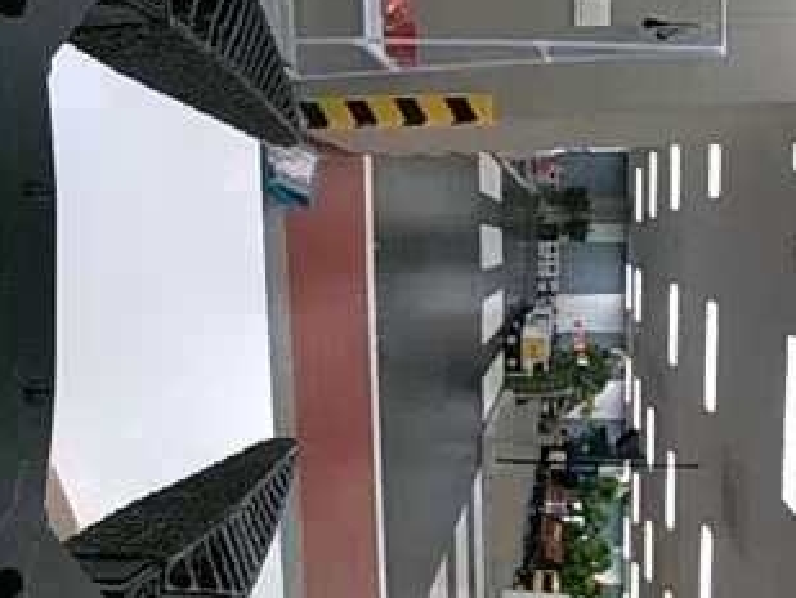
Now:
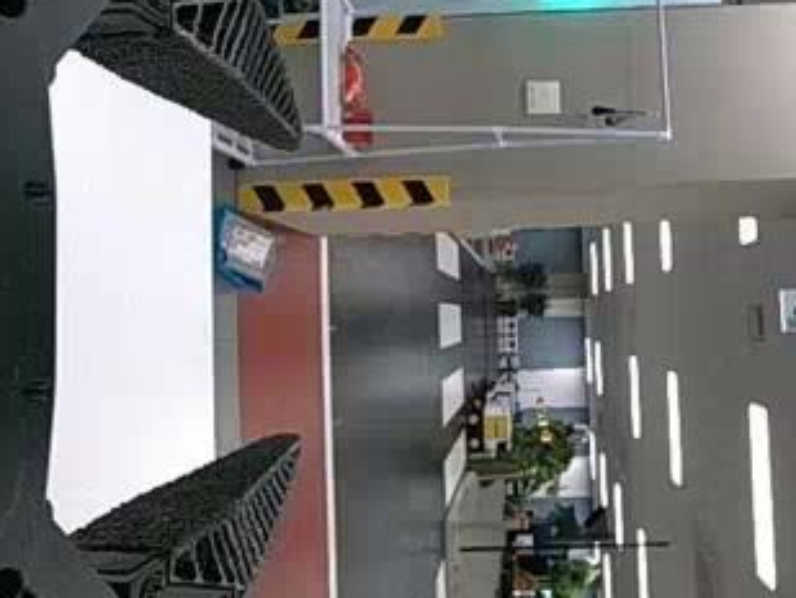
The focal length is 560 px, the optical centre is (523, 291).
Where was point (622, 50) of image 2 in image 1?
out of view
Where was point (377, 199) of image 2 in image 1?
[419, 117]
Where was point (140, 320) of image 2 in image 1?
[199, 227]
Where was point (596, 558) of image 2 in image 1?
[625, 475]
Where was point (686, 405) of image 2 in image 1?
[724, 335]
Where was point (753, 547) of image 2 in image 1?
[780, 474]
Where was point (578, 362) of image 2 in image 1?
[618, 288]
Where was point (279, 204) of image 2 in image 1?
[323, 121]
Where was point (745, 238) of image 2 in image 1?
out of view
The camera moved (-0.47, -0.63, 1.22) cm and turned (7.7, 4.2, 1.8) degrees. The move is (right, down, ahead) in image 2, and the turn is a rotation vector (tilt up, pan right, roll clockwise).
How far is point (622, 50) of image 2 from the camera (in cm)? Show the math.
Same point in image 1: out of view, so can't triangulate
Depth by eye ≈ 208.5 cm
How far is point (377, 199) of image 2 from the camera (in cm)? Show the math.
Same point in image 1: (419, 117)
Lens distortion: small
Without the rotation = (419, 117) rotated by (-7.7, -4.2, -1.8) degrees = (376, 198)
Disparity in x = 376 − 377 = -1 px, too small to triangulate
Depth by eye ≈ 210.2 cm
